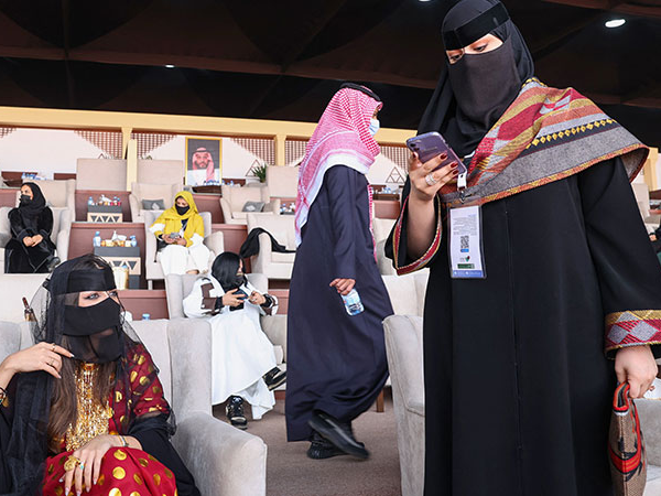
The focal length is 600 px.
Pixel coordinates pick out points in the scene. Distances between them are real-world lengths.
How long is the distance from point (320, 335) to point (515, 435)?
1215 mm

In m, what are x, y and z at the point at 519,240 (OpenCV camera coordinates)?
(0.33, -0.01, 1.06)

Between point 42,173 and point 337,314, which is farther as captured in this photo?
point 42,173

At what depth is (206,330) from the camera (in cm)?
165

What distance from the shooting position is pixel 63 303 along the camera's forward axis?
4.71ft

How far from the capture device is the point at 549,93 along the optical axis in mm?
1113

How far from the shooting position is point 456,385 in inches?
42.0

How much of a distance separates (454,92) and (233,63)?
397 inches

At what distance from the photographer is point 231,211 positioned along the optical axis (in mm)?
7496

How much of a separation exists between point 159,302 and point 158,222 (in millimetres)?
1797

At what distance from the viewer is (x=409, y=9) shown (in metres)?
9.42

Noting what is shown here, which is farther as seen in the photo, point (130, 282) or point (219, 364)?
point (130, 282)

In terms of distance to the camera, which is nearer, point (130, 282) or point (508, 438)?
point (508, 438)

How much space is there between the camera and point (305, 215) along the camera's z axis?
2316mm

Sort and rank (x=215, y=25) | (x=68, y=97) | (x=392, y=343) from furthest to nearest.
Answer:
(x=68, y=97) → (x=215, y=25) → (x=392, y=343)

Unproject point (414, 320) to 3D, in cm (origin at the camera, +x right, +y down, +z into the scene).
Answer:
(25, 21, 178)

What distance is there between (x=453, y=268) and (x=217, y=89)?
38.9 ft

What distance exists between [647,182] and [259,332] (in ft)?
40.7

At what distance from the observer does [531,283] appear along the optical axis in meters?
1.03

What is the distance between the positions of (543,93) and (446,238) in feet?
1.04

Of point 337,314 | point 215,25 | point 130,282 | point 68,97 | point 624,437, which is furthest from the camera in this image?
point 68,97

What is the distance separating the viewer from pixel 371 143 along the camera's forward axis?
7.71 ft

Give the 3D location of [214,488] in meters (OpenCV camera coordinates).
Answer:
(-0.25, 0.51, 1.25)
